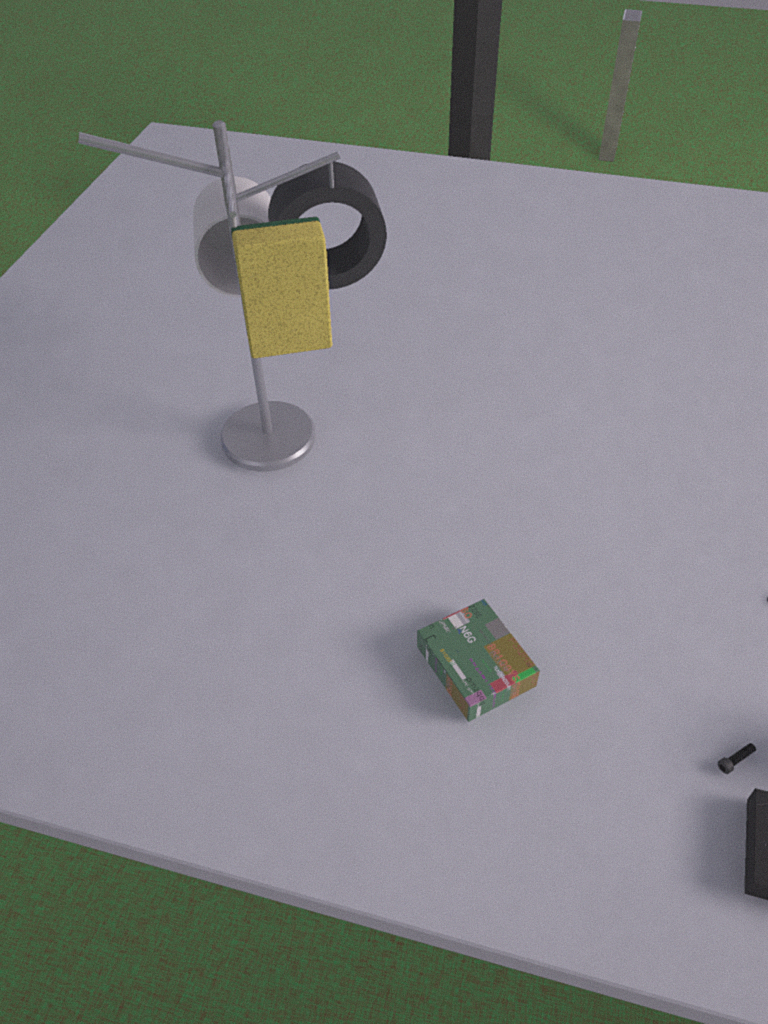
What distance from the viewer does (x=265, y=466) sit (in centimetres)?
95.0

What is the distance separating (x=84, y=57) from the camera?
4064mm

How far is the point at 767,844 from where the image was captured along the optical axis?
25.98 inches

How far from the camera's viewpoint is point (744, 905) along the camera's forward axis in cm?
65.4

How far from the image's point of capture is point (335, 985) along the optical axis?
4.848 feet

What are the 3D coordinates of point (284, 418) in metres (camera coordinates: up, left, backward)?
(0.106, 0.113, -0.996)

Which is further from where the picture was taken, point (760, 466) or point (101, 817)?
point (760, 466)

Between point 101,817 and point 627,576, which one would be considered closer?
point 101,817

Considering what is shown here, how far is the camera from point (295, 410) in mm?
1004

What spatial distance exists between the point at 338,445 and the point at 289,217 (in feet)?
0.89

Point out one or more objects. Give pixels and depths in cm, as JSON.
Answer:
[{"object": "sponge", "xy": [283, 286], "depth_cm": 68.2}]

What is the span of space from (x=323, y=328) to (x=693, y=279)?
68.0 centimetres

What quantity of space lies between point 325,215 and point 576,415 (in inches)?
21.36

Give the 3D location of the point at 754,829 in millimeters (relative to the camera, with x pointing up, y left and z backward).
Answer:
(-241, -282, -668)

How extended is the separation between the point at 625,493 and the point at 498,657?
0.27 m

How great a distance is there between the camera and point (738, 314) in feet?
3.72

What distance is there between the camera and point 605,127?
3240 mm

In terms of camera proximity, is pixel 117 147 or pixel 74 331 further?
pixel 74 331
